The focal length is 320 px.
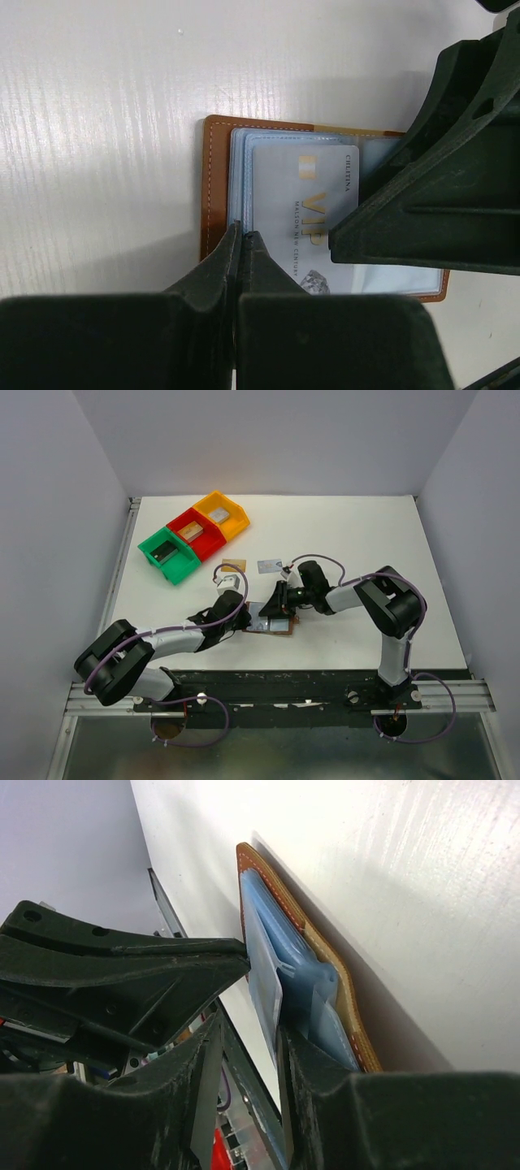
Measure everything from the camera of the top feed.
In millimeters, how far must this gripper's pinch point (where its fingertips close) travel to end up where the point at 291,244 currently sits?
21

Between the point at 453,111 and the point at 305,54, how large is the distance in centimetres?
8.0

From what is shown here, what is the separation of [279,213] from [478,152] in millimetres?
86

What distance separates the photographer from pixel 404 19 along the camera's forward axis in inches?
7.71

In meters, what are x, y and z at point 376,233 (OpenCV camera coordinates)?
(0.048, 0.015, 0.134)

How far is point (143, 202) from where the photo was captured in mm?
141

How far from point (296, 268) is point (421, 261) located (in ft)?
0.182

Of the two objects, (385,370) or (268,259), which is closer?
(385,370)

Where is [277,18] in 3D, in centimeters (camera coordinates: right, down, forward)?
(0.7, -9.1, 16.0)

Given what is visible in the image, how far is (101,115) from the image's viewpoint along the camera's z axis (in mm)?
131

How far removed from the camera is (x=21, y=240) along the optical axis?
0.403 feet

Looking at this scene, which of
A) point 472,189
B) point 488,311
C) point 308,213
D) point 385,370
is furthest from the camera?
point 488,311

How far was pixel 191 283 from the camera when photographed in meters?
0.085

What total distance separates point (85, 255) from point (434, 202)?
0.147m

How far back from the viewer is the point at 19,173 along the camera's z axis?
12.1 centimetres

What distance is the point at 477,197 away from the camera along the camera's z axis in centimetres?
12.8

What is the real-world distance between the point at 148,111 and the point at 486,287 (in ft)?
0.954

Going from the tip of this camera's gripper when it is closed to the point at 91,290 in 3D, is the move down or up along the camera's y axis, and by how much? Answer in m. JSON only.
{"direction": "down", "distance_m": 0.021}

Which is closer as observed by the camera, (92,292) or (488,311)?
(92,292)

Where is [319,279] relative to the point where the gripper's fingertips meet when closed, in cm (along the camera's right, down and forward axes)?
(3.5, 2.2, 1.1)

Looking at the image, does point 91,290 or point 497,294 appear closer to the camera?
point 91,290

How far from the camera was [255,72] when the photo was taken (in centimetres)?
15.8

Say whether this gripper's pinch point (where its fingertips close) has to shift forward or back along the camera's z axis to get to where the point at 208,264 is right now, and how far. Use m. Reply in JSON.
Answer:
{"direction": "back", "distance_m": 0.049}

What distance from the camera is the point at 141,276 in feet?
0.472

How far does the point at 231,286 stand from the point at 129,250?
0.250 ft

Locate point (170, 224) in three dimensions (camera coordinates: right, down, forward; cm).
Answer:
(-4.2, 1.2, 14.7)

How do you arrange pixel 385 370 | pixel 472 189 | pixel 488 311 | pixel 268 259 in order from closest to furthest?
1. pixel 385 370
2. pixel 268 259
3. pixel 472 189
4. pixel 488 311
